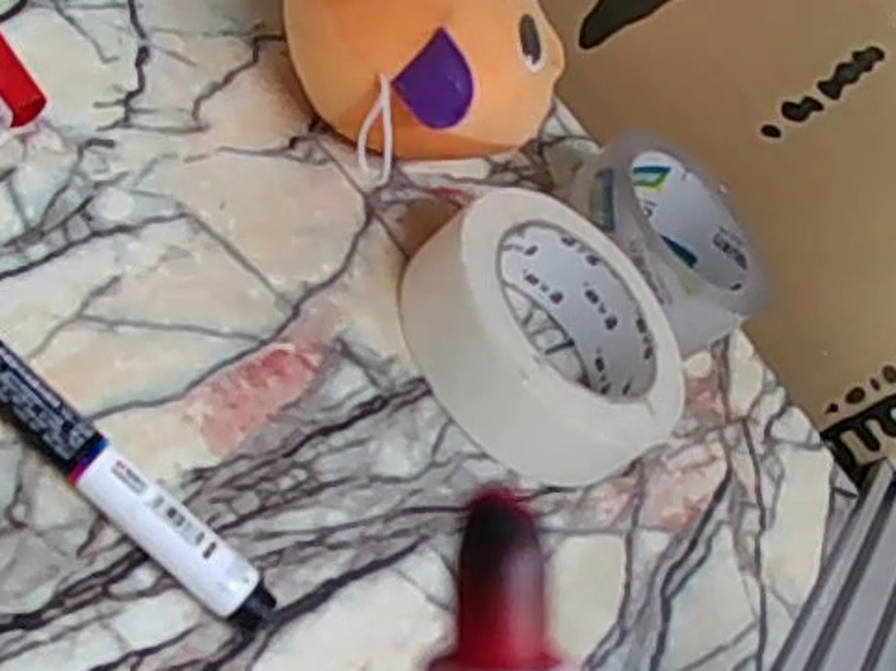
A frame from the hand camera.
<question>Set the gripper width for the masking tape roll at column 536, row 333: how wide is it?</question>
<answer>10.9 centimeters</answer>
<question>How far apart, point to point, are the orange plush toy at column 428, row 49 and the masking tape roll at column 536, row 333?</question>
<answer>11.1 centimeters</answer>
